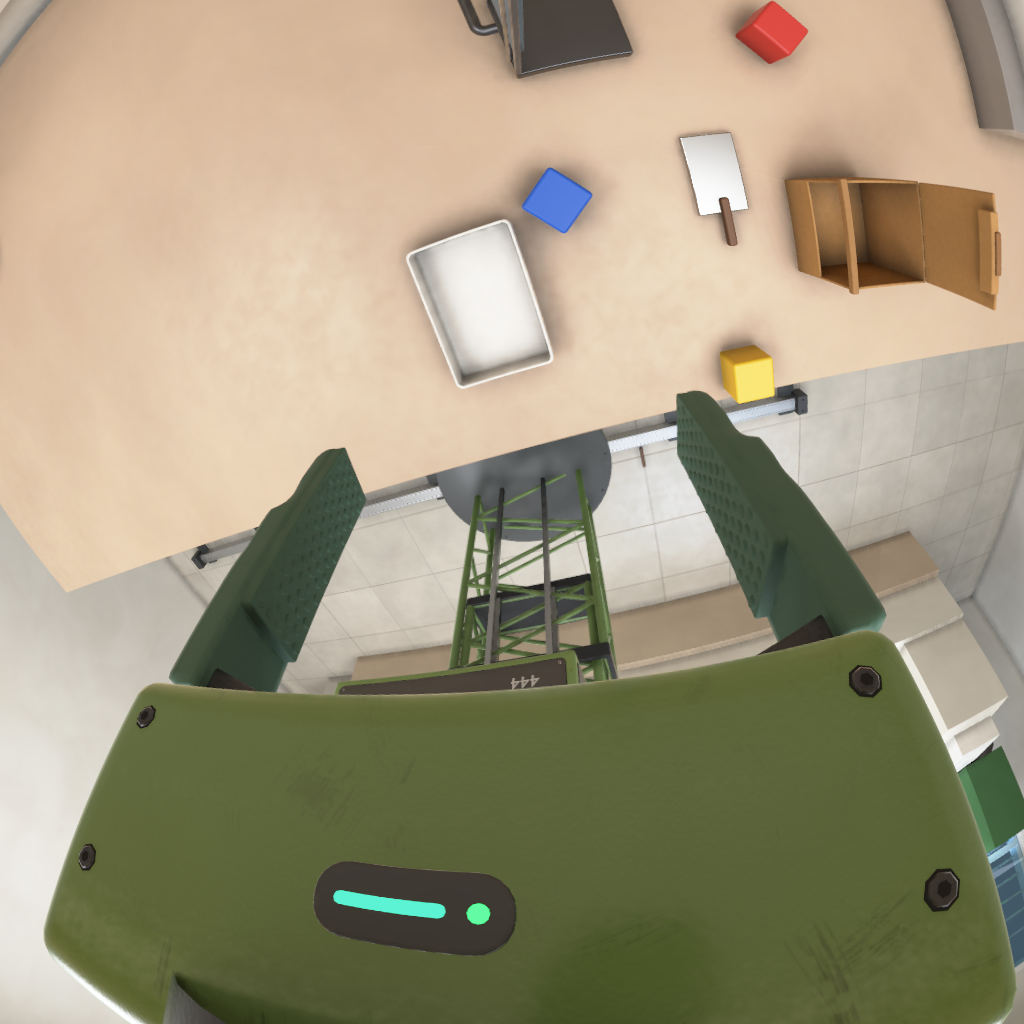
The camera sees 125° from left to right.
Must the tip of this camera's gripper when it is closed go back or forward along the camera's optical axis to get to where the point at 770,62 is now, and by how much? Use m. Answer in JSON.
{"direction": "forward", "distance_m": 0.129}

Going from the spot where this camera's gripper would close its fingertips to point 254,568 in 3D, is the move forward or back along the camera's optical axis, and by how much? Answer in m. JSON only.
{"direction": "back", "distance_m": 0.047}

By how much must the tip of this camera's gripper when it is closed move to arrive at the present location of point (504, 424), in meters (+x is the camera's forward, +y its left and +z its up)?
(0.418, 0.008, 0.086)

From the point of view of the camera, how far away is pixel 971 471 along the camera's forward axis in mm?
1475

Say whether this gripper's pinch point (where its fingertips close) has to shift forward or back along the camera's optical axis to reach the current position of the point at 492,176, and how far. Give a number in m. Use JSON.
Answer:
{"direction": "forward", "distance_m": 0.247}

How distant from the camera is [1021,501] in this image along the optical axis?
1.45 metres

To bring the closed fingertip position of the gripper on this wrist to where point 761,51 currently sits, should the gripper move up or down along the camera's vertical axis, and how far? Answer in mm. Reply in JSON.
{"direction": "up", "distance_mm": 454}

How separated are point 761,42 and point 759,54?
2.7cm

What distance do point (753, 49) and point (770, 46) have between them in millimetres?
31

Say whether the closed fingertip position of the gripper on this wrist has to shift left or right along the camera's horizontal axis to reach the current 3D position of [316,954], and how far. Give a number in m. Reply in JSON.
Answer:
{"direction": "left", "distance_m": 0.017}

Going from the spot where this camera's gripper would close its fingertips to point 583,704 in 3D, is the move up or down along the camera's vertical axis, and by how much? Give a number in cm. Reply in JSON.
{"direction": "down", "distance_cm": 4.0}

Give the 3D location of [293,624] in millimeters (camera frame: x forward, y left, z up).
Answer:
(104, 53, -28)

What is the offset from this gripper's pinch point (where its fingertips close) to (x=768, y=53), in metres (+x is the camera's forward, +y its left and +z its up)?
(0.116, -0.262, 0.447)

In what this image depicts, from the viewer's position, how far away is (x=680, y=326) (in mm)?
480

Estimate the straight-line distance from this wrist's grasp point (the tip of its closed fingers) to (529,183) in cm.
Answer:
40.1

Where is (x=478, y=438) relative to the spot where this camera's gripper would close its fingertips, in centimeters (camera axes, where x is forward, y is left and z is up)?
(43.0, 4.1, 7.1)

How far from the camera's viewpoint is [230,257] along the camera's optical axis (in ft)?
1.41

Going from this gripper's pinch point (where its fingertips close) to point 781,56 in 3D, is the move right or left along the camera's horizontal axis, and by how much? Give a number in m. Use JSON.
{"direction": "right", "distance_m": 0.270}

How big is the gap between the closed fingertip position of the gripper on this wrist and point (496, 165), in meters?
0.41

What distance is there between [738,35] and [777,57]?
0.05m
